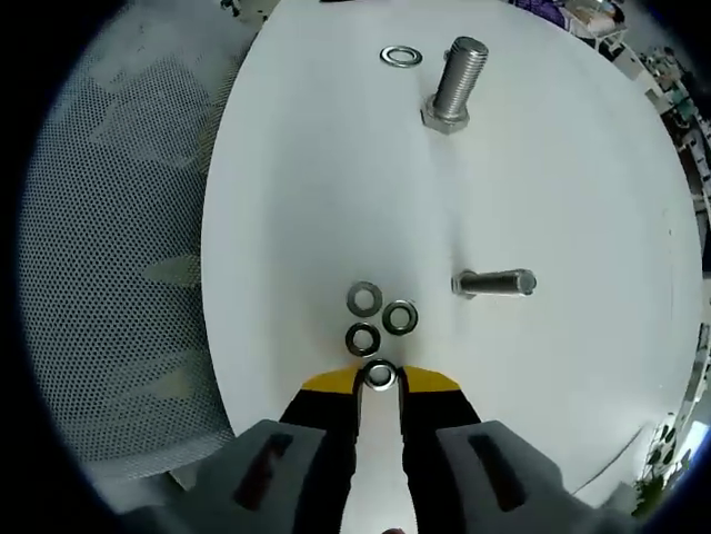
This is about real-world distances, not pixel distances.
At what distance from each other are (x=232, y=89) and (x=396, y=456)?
0.33 meters

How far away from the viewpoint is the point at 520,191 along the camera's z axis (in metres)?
0.13

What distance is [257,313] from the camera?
0.13 metres

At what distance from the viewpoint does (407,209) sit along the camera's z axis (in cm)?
13.0

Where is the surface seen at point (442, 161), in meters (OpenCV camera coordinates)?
(0.045, -0.066, 0.132)

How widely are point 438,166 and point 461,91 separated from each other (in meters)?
0.05

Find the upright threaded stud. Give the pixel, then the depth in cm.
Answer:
[453, 83], 9.4 cm

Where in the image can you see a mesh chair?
(111,223)

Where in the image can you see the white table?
(333, 178)

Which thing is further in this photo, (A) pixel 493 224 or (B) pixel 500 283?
(A) pixel 493 224

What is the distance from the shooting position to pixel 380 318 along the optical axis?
125 millimetres

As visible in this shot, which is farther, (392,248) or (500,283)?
(392,248)

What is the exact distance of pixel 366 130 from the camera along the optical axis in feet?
0.44

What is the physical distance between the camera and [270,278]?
5.08 inches

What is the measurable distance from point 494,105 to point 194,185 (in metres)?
0.25

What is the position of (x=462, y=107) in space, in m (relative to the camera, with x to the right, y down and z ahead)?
(0.057, -0.098, 0.113)

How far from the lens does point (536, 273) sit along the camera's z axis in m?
0.12

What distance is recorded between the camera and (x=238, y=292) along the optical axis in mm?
129

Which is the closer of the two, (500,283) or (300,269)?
(500,283)

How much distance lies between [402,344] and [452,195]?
9.1cm
